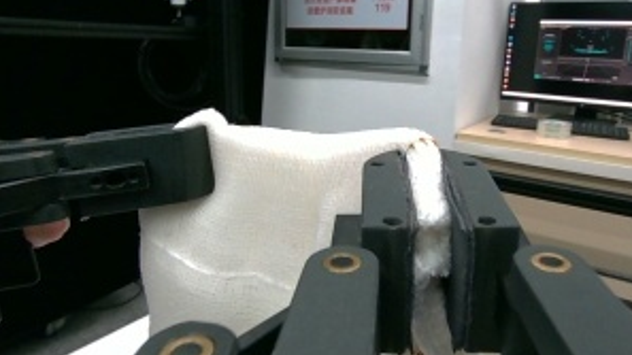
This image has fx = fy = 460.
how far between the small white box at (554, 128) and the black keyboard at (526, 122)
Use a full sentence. The estimated distance from the black keyboard at (526, 122) to the small white box at (554, 128) is 5.7 in.
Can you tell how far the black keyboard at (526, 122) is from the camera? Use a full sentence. In camera coordinates, the black keyboard at (526, 122) has a depth of 61.8 in.
